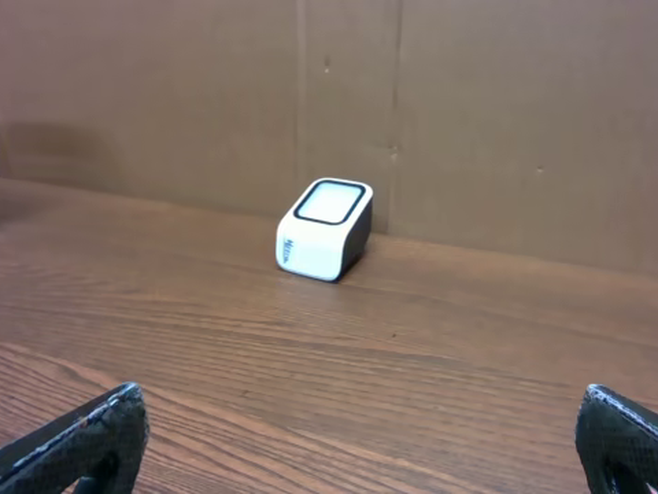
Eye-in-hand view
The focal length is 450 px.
The distance from the camera to point (236,91) is 674 mm.
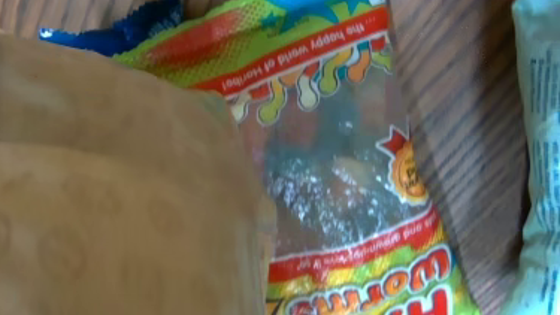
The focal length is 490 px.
The distance from the camera to point (421,17) is 188 mm.
